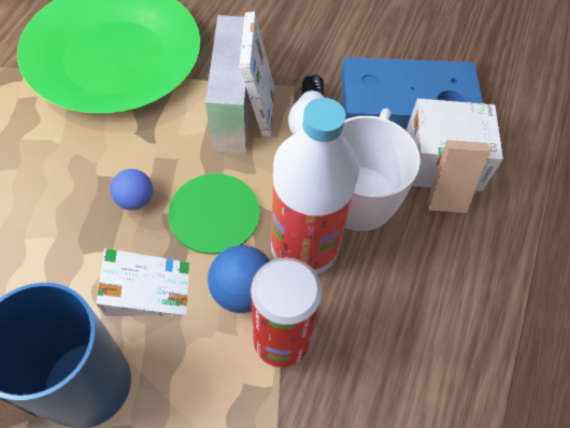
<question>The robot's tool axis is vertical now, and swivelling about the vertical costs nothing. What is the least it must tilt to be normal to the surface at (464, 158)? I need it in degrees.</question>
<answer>Approx. 73 degrees.</answer>
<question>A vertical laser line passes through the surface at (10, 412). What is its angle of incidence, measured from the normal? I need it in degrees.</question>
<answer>Approx. 90 degrees.</answer>
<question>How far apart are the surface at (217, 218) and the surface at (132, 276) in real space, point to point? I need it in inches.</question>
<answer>Approx. 4 inches.</answer>
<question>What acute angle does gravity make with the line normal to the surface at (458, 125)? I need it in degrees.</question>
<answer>Approx. 0 degrees.</answer>
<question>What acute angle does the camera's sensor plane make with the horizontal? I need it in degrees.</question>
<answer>Approx. 29 degrees.</answer>
